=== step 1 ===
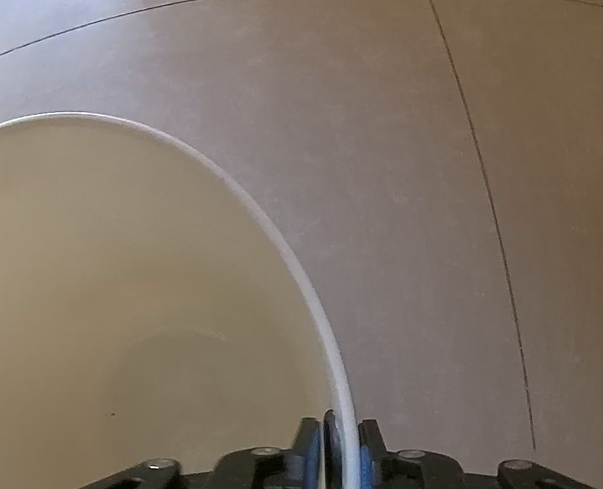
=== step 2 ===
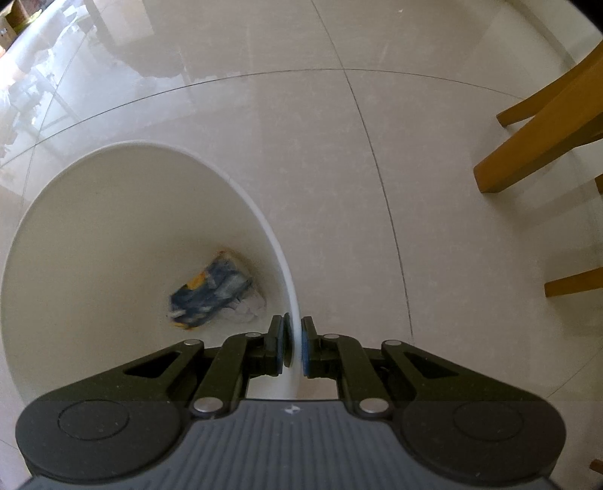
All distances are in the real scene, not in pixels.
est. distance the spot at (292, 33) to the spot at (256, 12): 0.13 m
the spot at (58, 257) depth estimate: 0.17 m
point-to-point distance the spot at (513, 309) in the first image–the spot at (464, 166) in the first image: 0.13 m
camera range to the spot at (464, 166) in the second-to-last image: 0.42 m
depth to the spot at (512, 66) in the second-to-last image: 0.46 m
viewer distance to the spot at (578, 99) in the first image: 0.45 m
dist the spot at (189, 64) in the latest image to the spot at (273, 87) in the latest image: 0.19 m
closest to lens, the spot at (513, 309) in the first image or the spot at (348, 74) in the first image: the spot at (513, 309) in the first image
